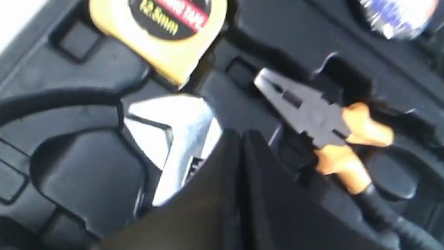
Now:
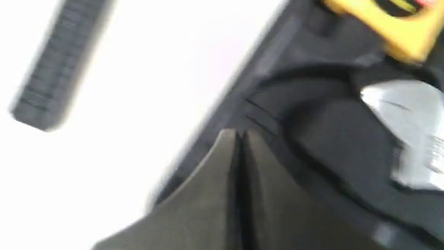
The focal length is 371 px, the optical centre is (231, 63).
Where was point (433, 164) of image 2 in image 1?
hidden
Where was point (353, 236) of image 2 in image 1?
on the gripper
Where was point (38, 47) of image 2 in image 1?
out of view
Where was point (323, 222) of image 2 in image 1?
on the gripper
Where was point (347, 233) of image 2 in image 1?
on the gripper
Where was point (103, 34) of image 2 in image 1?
out of view
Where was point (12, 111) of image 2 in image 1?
out of view
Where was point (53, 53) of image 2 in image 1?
out of view
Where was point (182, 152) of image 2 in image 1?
out of view
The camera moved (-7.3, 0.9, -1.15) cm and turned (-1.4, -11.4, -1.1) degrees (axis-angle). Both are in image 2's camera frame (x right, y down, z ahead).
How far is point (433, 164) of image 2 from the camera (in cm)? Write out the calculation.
In image 1: hidden, so can't triangulate
Depth: about 19.1 cm
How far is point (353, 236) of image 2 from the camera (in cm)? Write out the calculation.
In image 1: it moves with the camera, so can't triangulate
Depth: about 6.2 cm
